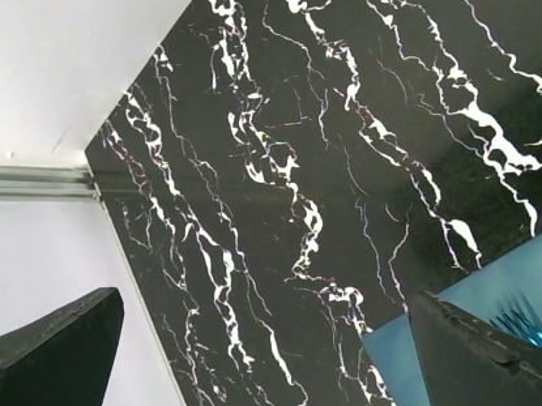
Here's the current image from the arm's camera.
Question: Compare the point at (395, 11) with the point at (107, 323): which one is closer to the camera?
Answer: point at (107, 323)

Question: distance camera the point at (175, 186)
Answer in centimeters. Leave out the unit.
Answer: 53.8

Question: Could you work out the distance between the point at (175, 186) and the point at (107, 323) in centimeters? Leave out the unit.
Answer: 40.7

